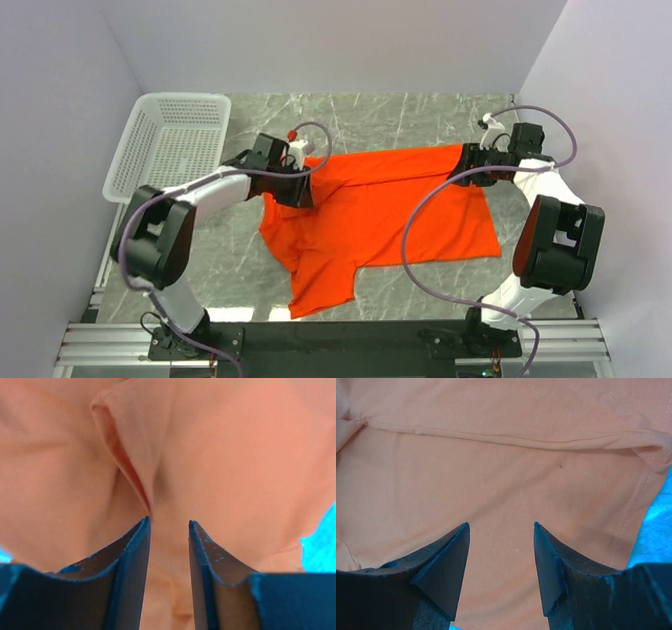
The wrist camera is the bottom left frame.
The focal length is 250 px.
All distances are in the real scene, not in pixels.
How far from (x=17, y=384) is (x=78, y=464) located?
0.171 ft

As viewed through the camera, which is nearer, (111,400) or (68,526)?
(111,400)

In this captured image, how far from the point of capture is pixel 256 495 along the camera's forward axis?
9.02 inches

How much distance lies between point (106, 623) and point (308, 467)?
0.831ft

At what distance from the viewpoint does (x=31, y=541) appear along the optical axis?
0.504 ft

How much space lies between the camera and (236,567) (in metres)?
0.079

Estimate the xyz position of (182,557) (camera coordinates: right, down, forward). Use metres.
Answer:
(0.013, 0.047, 0.216)

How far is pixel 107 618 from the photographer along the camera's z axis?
0.212 ft

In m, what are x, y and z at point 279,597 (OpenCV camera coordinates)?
(0.014, 0.012, 0.031)

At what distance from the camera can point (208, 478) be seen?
202mm

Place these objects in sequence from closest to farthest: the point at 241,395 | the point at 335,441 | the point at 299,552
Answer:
the point at 241,395 < the point at 335,441 < the point at 299,552

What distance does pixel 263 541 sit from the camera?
25.3 centimetres

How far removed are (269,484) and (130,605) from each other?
0.189 m

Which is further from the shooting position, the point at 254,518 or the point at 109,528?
the point at 254,518

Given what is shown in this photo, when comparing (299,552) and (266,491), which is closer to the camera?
(266,491)

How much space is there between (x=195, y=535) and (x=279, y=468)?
0.158 m

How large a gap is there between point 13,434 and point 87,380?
53 millimetres

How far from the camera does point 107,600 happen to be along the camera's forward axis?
6.3 cm

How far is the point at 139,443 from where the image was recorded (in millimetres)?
158

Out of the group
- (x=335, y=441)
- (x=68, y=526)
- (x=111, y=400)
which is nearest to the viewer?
(x=111, y=400)

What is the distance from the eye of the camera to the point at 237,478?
214 millimetres

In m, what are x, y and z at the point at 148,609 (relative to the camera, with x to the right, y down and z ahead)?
(-0.017, 0.090, 0.214)

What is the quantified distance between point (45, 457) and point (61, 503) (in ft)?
0.097
